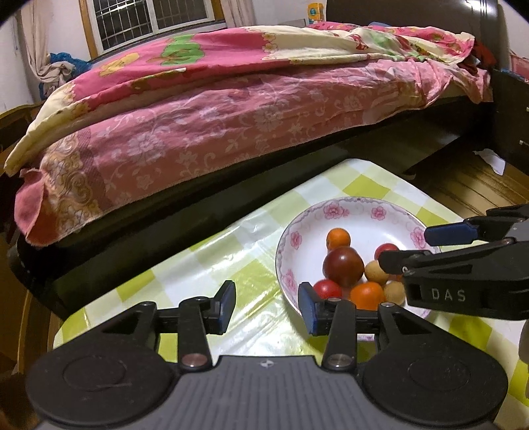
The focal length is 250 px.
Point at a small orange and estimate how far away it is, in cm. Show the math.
Location: (339, 236)
Endpoints: (326, 240), (349, 235)
Size in the image = √((349 − 326)² + (240 − 235)²) = 24 px
Physical size ≈ 2.6 cm
Depth = focal length × physical size / size in the image = 250 × 2.6 / 24 = 27.1 cm
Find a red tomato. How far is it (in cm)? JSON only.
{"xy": [326, 288], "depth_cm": 21.4}
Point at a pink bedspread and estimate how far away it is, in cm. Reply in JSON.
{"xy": [112, 163], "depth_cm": 23.6}
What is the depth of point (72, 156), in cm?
21.4
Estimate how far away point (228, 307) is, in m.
0.12
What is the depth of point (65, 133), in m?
0.22
